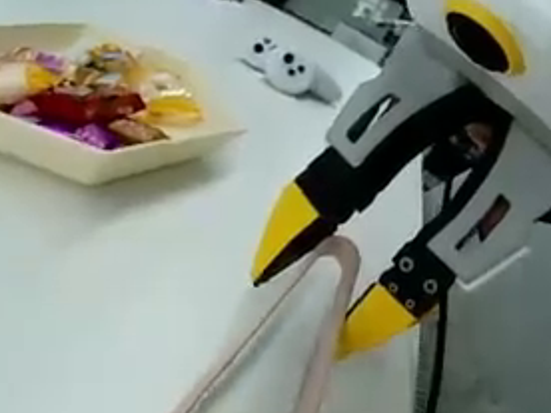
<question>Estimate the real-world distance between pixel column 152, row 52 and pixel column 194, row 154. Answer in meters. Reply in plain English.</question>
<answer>The Euclidean distance from pixel column 152, row 52 to pixel column 194, row 154 measures 0.134 m.</answer>
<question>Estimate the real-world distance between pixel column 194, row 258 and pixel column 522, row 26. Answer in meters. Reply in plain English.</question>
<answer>The Euclidean distance from pixel column 194, row 258 to pixel column 522, row 26 measures 0.166 m.</answer>
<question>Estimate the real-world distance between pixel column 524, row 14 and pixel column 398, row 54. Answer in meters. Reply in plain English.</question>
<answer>The Euclidean distance from pixel column 524, row 14 to pixel column 398, row 54 measures 0.079 m.</answer>
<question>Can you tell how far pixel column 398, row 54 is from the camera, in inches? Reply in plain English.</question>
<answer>The camera sees pixel column 398, row 54 at a depth of 6.3 in.</answer>
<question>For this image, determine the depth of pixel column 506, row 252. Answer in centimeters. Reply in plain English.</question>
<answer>Pixel column 506, row 252 appears at a camera distance of 13.4 cm.</answer>
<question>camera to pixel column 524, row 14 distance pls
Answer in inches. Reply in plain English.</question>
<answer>Looking through the camera, pixel column 524, row 14 is about 3.2 in away.</answer>
